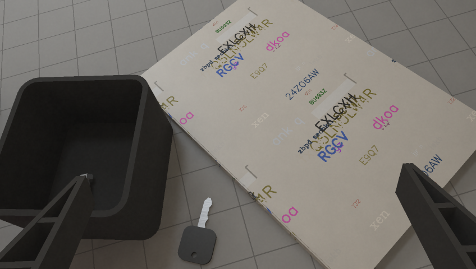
In order to align with the spot at (364,7), should the arm translate left or right? Right.
Looking down the gripper's axis, how far ahead of the tips is the bin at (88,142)? (in cm) Around 17.5cm.
closest to fingertips? the key / the spot at (381,45) The key.
